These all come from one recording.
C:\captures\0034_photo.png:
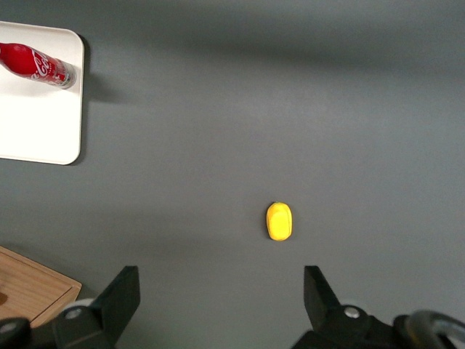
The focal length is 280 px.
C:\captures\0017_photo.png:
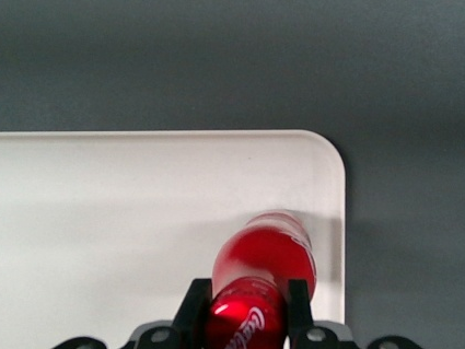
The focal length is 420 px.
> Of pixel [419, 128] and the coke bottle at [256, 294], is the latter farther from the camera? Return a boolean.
false
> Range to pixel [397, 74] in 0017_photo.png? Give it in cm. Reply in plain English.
The depth of pixel [397, 74] in 0017_photo.png is 30 centimeters.
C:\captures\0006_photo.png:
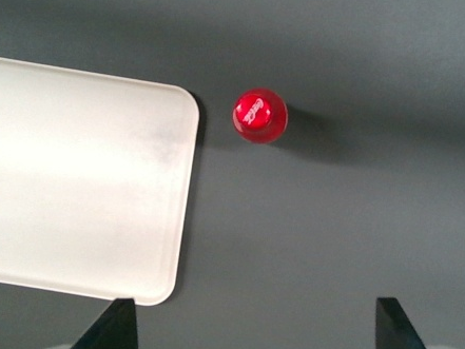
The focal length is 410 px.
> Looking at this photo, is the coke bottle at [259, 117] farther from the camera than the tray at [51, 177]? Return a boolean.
false
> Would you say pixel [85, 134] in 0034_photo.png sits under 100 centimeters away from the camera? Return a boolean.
true
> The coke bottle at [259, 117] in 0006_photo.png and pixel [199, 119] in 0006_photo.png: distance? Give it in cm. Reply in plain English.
Between the coke bottle at [259, 117] in 0006_photo.png and pixel [199, 119] in 0006_photo.png, the distance is 20 centimeters.
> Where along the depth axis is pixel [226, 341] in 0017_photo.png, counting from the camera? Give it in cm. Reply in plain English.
Along the camera's viewing axis, pixel [226, 341] in 0017_photo.png is 13 centimeters out.
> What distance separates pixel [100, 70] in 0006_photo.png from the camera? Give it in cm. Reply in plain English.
The camera sees pixel [100, 70] in 0006_photo.png at a depth of 49 centimeters.
